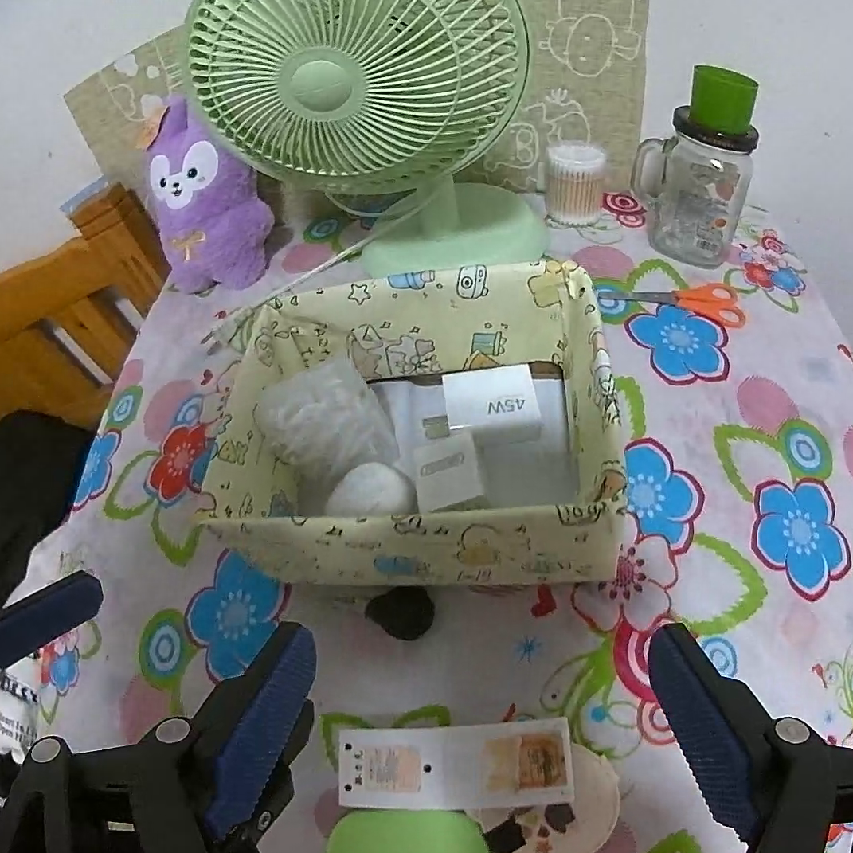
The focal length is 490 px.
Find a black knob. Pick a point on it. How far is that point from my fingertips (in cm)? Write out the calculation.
Where the fingertips would meet: at (484, 634), depth ≈ 12.9 cm
Black knob: at (402, 612), depth ≈ 27.4 cm
Forward = object depth − fingertip depth = 27.4 − 12.9 = 14.5 cm
Right of the fingertips ≈ -4.6 cm
Down from the fingertips ≈ 2.9 cm
Distance = √(forward² + right² + down²) = √(14.5² + (-4.6)² + 2.9²) = 15.5 cm
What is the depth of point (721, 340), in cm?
34.4
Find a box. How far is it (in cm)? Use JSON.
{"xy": [421, 548], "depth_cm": 20.9}
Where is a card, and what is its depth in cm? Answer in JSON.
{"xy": [455, 761], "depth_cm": 21.5}
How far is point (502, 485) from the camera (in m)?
0.30
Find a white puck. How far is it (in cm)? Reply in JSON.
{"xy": [369, 491], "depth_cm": 27.7}
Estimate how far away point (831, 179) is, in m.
0.38
